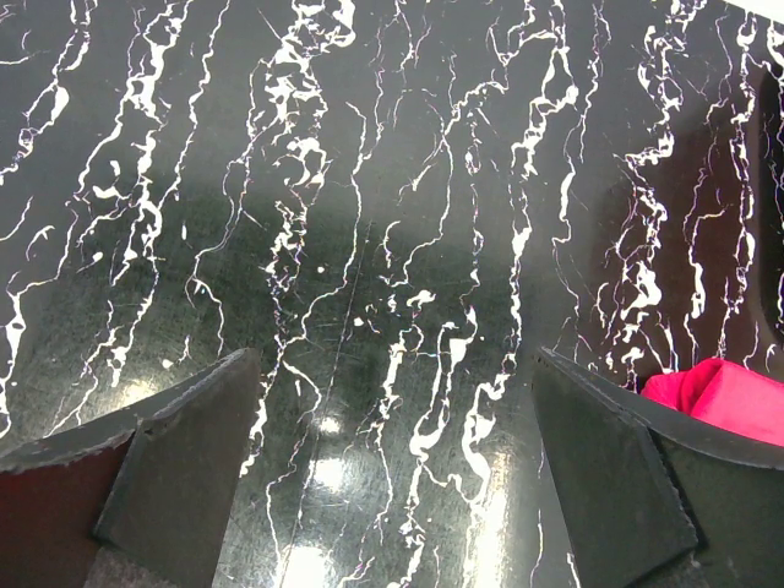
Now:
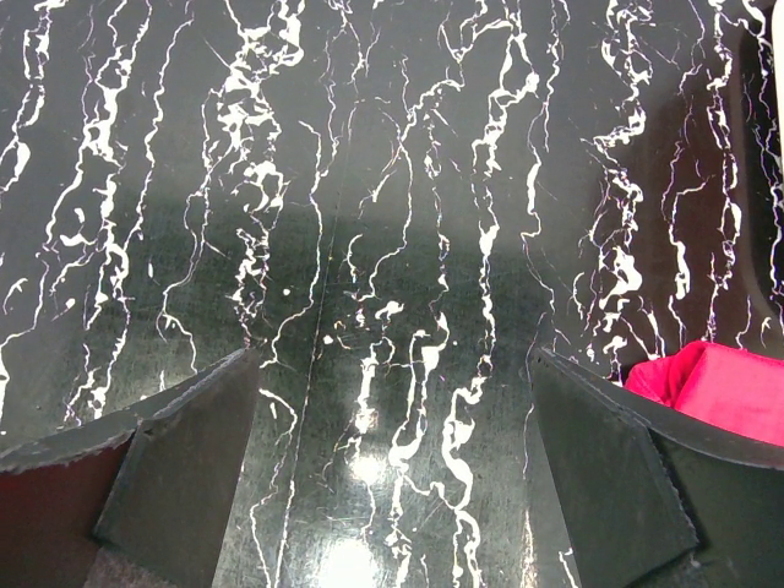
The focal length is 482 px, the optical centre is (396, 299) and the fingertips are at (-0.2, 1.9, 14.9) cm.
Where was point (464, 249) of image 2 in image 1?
[497, 247]
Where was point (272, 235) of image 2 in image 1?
[311, 212]
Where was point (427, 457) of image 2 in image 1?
[447, 448]
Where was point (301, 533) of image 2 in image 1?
[316, 514]
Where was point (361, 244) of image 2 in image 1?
[399, 230]
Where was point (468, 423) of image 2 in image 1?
[489, 418]
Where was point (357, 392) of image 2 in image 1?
[383, 377]
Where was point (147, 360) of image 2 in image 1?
[173, 324]
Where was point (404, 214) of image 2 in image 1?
[442, 206]
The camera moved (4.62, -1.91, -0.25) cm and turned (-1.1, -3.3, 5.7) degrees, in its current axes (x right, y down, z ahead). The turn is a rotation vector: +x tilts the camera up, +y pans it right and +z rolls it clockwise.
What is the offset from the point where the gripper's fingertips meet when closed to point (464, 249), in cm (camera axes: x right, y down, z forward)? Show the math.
Match in image 1: (497, 247)
Lens distortion: small
Corrected for the turn = (497, 247) rotated by (1.1, 3.3, -5.7) degrees = (520, 226)
Disparity in x = 520 - 464 = 56 px
Pixels from centre = 520 - 396 = 124 px
Depth = (focal length * move right - pixels from centre * move ahead) / disparity = (482 * 4.62 - 124 * (-0.25)) / 56 = (2226.84 - (-31)) / 56 = 2257.84 / 56 = 40.3 cm
Right of the camera = (x - centre x) * depth / focal length = (464 - 396) * 40.3 / 482 = 5.7 cm
Down from the camera = (y - centre y) * depth / focal length = (249 - 299) * 40.3 / 482 = -4.2 cm
From the fingertips = (right, down, depth) - fingertips = (5.7, -4.2, 40.3) - (-0.2, 1.9, 14.9) = (5.9, -6.1, 25.4) cm
Would closing now pinch that exact spot? no
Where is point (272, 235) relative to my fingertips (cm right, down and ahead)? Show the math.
Match in image 1: (311, 212)
Lens distortion: small
Corrected for the turn = (311, 212) rotated by (1.1, 3.3, -5.7) degrees = (330, 211)
Disparity in x = 330 - 272 = 58 px
Pixels from centre = 330 - 396 = -66 px
Depth = (focal length * move right - pixels from centre * move ahead) / disparity = (482 * 4.62 - (-66) * (-0.25)) / 58 = (2226.84 - 16.5) / 58 = 2210.34 / 58 = 38.1 cm
Right of the camera = (x - centre x) * depth / focal length = (272 - 396) * 38.1 / 482 = -9.8 cm
Down from the camera = (y - centre y) * depth / focal length = (235 - 299) * 38.1 / 482 = -5.1 cm
From the fingertips = (right, down, depth) - fingertips = (-9.8, -5.1, 38.1) - (-0.2, 1.9, 14.9) = (-9.6, -7.0, 23.2) cm
Would closing now pinch that exact spot? no
